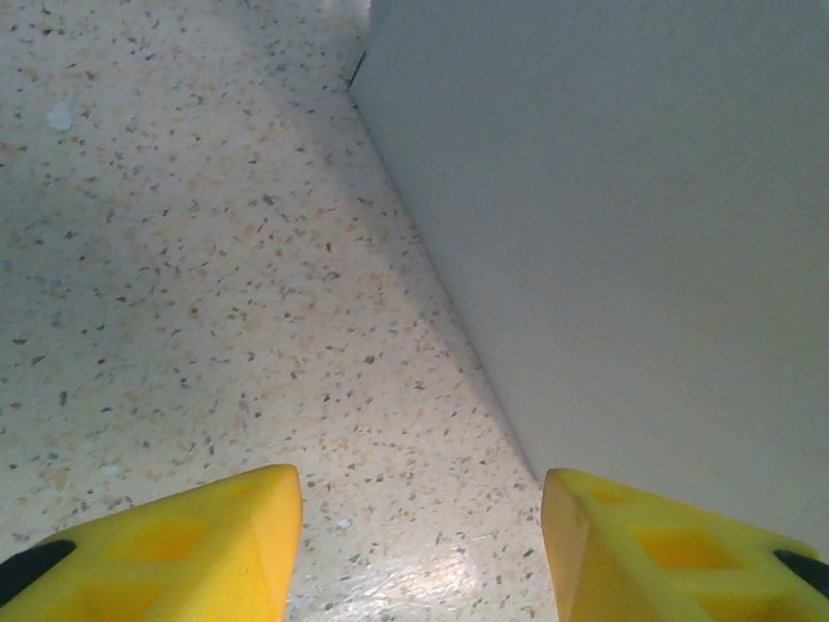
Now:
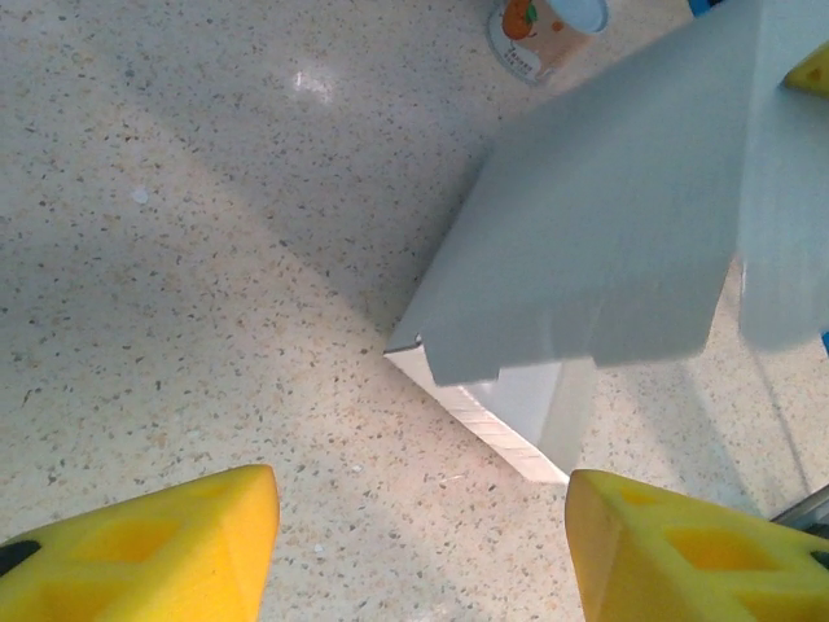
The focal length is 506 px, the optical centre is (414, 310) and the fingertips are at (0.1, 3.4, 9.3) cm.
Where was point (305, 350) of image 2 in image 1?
[285, 355]
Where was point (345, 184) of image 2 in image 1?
[364, 120]
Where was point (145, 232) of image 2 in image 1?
[63, 173]
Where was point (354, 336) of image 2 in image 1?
[357, 337]
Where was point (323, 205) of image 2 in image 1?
[332, 148]
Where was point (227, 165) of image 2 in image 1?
[196, 82]
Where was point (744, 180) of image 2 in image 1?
out of view
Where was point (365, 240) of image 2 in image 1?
[387, 202]
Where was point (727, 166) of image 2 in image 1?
out of view
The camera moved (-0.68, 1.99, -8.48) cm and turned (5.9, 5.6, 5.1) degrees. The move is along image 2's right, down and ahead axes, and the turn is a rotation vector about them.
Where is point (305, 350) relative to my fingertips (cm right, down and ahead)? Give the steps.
In image 1: (285, 355)
Lens distortion: small
Without the rotation = (285, 355) rotated by (-5.9, -5.6, -5.1) degrees = (235, 425)
Disparity in y = 425 - 350 = 75 px
Pixels from centre = 425 - 310 = 115 px
Depth = (focal length * move down - pixels from centre * move ahead) / disparity = (506 * 1.99 - 115 * (-8.48)) / 75 = (1006.94 - (-975.2)) / 75 = 1982.14 / 75 = 26.4 cm
Right of the camera = (x - centre x) * depth / focal length = (305 - 414) * 26.4 / 506 = -5.7 cm
Down from the camera = (y - centre y) * depth / focal length = (350 - 310) * 26.4 / 506 = 2.1 cm
Offset = (right, down, depth) - fingertips = (-5.7, 2.1, 26.4) - (0.1, 3.4, 9.3) = (-5.8, -1.3, 17.1) cm
If I closed now, would that point be between the fingertips? no
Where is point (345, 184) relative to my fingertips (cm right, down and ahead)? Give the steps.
In image 1: (364, 120)
Lens distortion: small
Without the rotation = (364, 120) rotated by (-5.9, -5.6, -5.1) degrees = (302, 182)
Disparity in x = 302 - 345 = -43 px
Pixels from centre = 302 - 414 = -112 px
Depth = (focal length * move right - pixels from centre * move ahead) / disparity = (506 * (-0.68) - (-112) * (-8.48)) / (-43) = (-344.08 - 949.76) / (-43) = -1293.84 / (-43) = 30.1 cm
Right of the camera = (x - centre x) * depth / focal length = (345 - 414) * 30.1 / 506 = -4.1 cm
Down from the camera = (y - centre y) * depth / focal length = (184 - 310) * 30.1 / 506 = -7.5 cm
Offset = (right, down, depth) - fingertips = (-4.1, -7.5, 30.1) - (0.1, 3.4, 9.3) = (-4.2, -10.9, 20.8) cm
If I closed now, would that point be between the fingertips? no
